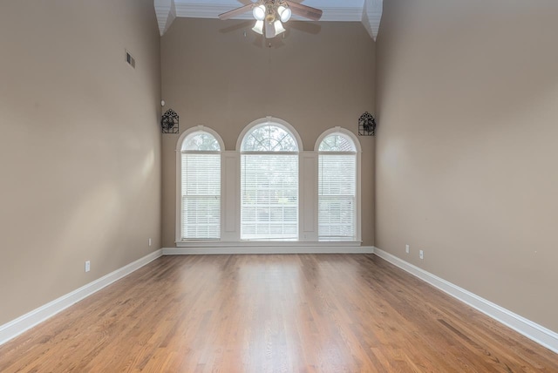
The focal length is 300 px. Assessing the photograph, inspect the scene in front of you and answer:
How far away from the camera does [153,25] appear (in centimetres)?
554

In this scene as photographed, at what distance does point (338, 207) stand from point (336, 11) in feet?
12.6

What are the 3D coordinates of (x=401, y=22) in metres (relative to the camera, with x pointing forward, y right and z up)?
(4.87, 1.97, 2.65)

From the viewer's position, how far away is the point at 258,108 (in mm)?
5938

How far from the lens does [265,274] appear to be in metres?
4.42

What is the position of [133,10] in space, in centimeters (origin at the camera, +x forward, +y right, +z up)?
(471, -226, 275)

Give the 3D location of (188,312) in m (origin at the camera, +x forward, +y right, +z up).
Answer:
(3.00, -0.90, -1.25)

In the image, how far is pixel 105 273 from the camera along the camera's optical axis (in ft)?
12.7

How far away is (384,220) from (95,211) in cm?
460

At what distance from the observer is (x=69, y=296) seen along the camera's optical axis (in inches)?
126

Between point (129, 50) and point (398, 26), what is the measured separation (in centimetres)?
428

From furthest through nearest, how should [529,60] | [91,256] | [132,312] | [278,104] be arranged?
[278,104], [91,256], [132,312], [529,60]

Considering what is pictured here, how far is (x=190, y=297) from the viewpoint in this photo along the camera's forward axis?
11.3 feet

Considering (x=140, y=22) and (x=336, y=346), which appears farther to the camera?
(x=140, y=22)

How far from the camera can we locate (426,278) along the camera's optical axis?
13.4 ft

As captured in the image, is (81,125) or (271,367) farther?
(81,125)

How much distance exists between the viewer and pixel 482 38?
310 cm

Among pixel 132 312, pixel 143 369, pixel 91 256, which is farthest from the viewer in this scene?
pixel 91 256

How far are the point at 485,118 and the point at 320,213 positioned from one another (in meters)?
3.41

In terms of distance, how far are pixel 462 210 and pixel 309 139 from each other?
3.22 metres

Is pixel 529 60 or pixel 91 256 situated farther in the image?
pixel 91 256

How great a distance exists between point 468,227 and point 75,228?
169 inches

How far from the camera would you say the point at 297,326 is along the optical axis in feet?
8.84
